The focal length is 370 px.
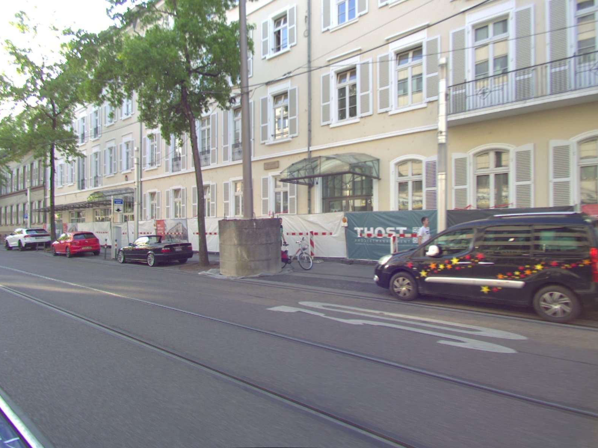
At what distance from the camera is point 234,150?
20.0 metres

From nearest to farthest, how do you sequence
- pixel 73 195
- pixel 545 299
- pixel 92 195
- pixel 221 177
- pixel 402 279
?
pixel 545 299
pixel 402 279
pixel 221 177
pixel 92 195
pixel 73 195

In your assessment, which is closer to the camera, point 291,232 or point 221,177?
point 291,232

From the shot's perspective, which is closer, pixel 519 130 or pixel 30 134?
pixel 519 130

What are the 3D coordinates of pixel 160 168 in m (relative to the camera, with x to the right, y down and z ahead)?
(-9.31, -3.61, 24.43)

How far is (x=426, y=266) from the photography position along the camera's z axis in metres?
7.93

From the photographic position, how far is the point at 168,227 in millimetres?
22171

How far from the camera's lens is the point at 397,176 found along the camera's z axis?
47.0ft

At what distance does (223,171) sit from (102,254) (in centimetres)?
1005

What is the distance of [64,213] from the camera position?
115ft

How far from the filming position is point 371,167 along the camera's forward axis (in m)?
14.7

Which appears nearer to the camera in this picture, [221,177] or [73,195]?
[221,177]

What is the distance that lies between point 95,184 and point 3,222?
98.4 ft

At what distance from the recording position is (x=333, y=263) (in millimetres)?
14881

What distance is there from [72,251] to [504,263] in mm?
21302

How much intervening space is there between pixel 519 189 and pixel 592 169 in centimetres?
179

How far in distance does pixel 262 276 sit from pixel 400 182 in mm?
6285

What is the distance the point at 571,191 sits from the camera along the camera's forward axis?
10932mm

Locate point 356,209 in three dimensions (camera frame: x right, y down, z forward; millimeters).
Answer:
(2329, -593, 15478)

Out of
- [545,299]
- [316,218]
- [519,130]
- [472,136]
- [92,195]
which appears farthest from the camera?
[92,195]

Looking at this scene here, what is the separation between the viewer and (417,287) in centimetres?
813

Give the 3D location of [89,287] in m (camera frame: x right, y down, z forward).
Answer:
(-5.53, 1.63, 9.53)

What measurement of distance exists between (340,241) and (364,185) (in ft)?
8.01
